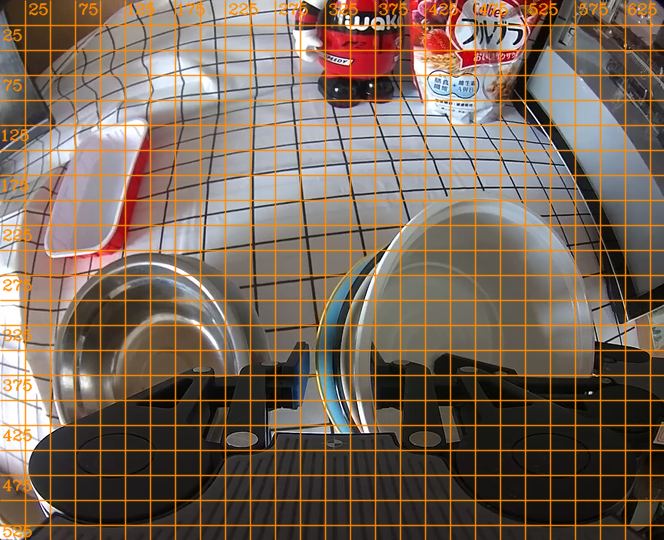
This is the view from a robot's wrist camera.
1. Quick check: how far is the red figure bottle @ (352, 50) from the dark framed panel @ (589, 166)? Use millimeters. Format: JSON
{"result_mm": 303}
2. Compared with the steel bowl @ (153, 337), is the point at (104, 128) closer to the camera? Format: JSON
{"result": false}
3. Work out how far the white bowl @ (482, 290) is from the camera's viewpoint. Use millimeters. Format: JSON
{"result_mm": 177}
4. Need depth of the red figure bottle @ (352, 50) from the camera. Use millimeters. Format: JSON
{"result_mm": 254}
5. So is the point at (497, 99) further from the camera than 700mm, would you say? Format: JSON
{"result": false}
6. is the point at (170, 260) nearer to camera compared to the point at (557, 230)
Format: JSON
{"result": true}
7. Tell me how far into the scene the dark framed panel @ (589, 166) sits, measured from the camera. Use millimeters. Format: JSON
{"result_mm": 259}
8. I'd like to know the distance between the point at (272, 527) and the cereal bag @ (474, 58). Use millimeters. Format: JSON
{"result_mm": 380}
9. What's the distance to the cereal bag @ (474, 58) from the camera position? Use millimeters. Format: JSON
{"result_mm": 248}
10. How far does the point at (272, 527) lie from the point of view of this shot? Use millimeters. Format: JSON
{"result_mm": 38}
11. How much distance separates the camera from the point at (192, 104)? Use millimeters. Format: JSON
{"result_mm": 311}
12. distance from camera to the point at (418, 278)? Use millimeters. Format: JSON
{"result_mm": 172}
